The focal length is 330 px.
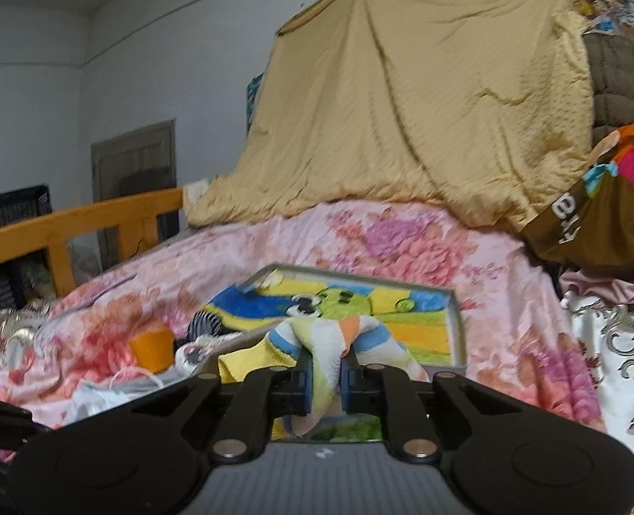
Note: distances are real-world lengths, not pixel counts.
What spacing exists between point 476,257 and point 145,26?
84.65 inches

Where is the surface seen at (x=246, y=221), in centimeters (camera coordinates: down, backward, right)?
(-9.5, -83.1, -18.5)

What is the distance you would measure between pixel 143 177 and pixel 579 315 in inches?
78.79

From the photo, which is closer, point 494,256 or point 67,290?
point 67,290

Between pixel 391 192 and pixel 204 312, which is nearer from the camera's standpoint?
pixel 204 312

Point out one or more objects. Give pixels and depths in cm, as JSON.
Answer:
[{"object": "tan quilt", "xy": [409, 103], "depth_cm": 88.5}, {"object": "wooden bed rail", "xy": [81, 230], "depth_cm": 52.0}]

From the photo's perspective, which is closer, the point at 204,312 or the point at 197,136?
the point at 204,312

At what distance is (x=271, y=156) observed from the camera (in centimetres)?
107.5

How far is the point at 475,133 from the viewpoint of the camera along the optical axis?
0.823 m

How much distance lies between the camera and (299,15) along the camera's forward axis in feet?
3.573

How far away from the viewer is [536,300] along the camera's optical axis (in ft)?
1.361

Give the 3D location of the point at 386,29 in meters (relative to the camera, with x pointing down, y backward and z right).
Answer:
(-0.832, -0.945, 0.243)

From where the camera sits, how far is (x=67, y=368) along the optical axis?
26.6 centimetres

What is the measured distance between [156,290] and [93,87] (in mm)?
2262

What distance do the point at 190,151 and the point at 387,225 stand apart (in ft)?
3.975

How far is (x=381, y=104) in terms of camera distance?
36.53 inches

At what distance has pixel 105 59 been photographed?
1572mm

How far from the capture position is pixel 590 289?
0.403m
